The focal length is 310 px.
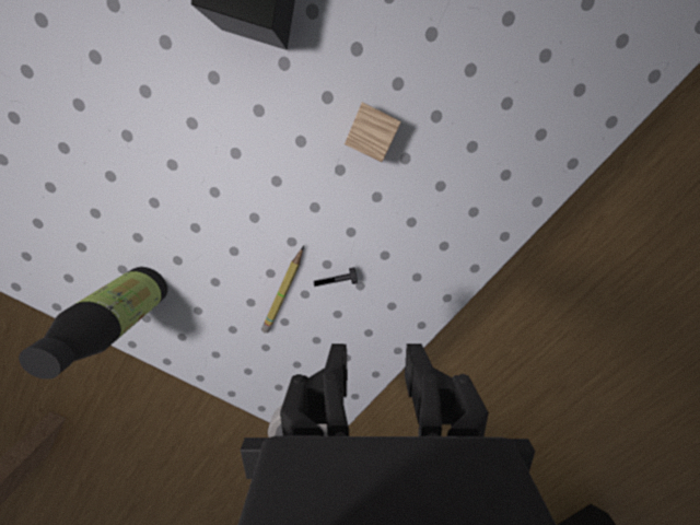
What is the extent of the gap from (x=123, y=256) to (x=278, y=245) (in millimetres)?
177

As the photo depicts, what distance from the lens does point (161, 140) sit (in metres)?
0.306

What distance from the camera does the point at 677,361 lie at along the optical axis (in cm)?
120.2

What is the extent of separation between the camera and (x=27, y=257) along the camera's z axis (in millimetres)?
352

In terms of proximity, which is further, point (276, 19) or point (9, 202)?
point (9, 202)

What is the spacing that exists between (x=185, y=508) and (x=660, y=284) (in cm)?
224.6

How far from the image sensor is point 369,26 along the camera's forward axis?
272 millimetres

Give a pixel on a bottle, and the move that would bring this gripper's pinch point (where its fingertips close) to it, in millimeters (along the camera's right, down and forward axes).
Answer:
(94, 322), offset (-235, -4, 93)

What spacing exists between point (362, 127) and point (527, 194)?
0.190 metres

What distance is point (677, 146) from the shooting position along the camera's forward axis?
0.910m

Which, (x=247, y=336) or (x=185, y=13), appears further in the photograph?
(x=247, y=336)

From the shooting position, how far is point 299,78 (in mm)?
286

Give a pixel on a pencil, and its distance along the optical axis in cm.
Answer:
(282, 292), 35.8 cm

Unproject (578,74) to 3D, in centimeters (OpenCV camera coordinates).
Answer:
(20.9, -17.2, 28.6)

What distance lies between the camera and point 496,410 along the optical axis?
129.6cm

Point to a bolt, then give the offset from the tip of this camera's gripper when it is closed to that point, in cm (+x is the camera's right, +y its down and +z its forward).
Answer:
[338,278], offset (-2.8, -3.7, 17.2)

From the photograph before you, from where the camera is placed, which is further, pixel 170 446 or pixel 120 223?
pixel 170 446

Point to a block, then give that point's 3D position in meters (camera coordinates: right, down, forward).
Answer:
(372, 132), at (0.020, -0.113, 0.273)

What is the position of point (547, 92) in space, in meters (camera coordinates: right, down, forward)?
(0.185, -0.159, 0.291)

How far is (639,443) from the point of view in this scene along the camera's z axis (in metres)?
1.369

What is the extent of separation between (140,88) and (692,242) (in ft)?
4.959
